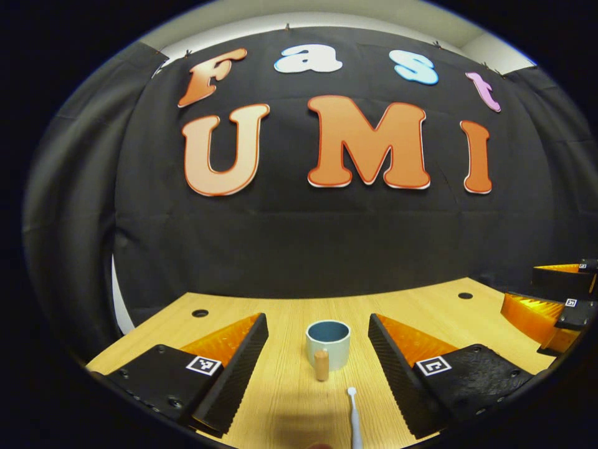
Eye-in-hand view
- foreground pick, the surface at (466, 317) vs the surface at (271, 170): the surface at (466, 317)
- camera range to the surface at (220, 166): 575 millimetres
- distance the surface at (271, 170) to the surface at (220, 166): 166 millimetres
